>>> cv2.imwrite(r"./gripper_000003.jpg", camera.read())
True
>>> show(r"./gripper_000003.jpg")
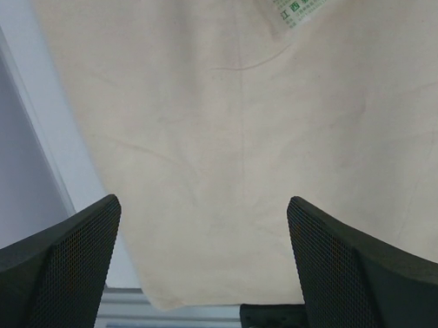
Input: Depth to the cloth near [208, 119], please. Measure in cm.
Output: The cloth near [208, 119] sits about 28.5 cm away.
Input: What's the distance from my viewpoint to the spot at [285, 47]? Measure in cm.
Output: The depth is 24.9 cm.
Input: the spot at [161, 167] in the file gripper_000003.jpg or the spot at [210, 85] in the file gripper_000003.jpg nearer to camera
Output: Pretty sure it's the spot at [210, 85] in the file gripper_000003.jpg.
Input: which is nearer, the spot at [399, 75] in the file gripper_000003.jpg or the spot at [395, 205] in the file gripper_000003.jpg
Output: Going with the spot at [399, 75] in the file gripper_000003.jpg.
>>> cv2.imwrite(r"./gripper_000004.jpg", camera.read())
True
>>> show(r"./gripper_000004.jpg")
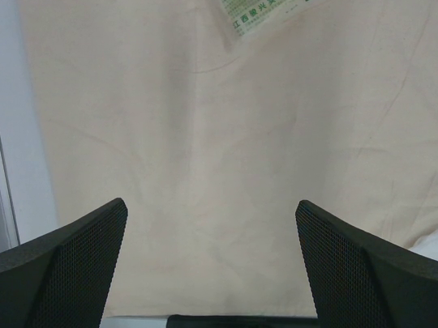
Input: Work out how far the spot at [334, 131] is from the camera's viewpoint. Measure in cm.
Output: Roughly 29.3 cm.
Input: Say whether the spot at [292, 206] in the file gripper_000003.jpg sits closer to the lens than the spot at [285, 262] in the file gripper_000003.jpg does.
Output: Yep
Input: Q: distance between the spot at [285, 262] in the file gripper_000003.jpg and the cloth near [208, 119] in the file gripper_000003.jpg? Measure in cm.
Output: Roughly 17.3 cm in a straight line.
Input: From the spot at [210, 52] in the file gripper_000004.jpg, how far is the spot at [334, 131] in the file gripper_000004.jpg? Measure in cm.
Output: Looks like 13.3 cm.
